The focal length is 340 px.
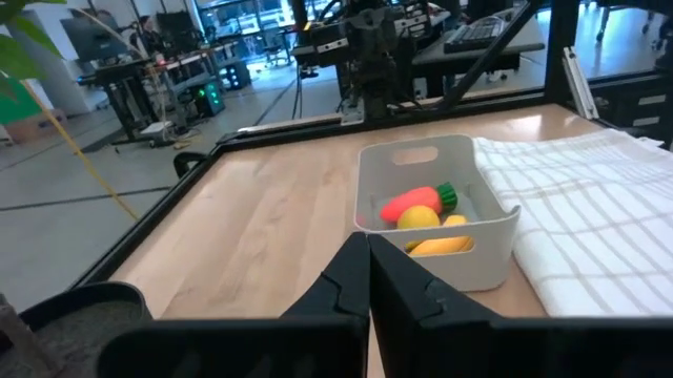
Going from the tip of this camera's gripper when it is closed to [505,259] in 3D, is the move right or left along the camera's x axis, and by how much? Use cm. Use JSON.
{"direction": "right", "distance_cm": 12.8}

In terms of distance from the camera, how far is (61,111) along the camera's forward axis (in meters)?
5.058

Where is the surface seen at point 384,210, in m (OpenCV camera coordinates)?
(0.054, 0.022, 0.407)

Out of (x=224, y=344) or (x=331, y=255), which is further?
(x=331, y=255)

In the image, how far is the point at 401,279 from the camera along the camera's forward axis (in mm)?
74

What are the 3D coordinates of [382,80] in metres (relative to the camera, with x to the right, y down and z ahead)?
(0.088, -0.229, 0.694)

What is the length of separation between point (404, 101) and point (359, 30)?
0.904 ft

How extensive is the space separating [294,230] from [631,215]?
14.39 inches

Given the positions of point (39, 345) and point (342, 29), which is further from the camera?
point (342, 29)

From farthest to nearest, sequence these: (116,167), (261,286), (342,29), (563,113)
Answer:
(116,167) > (563,113) > (342,29) > (261,286)

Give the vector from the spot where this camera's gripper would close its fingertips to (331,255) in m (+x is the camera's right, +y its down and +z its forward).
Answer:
(-0.019, 0.053, 0.279)

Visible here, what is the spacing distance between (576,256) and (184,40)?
4906 mm

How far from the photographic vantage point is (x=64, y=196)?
10.550 ft

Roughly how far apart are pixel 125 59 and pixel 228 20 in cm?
137.2

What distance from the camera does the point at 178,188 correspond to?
24.06 inches

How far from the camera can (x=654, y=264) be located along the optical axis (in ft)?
0.929

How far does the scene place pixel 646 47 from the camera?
3.368 metres

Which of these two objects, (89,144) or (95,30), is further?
(89,144)

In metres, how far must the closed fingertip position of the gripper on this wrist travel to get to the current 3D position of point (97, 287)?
0.244

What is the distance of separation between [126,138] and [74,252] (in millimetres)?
2573

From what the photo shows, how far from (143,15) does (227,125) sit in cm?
165.3

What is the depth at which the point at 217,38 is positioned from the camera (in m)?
4.508

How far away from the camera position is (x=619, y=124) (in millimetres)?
685

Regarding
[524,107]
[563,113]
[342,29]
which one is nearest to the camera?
[342,29]

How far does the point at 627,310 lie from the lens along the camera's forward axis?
0.808ft

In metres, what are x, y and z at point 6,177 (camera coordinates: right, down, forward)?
(-4.044, -0.176, 4.104)

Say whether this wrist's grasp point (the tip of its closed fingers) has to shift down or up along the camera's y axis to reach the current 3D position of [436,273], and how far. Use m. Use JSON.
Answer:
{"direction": "down", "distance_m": 0.051}
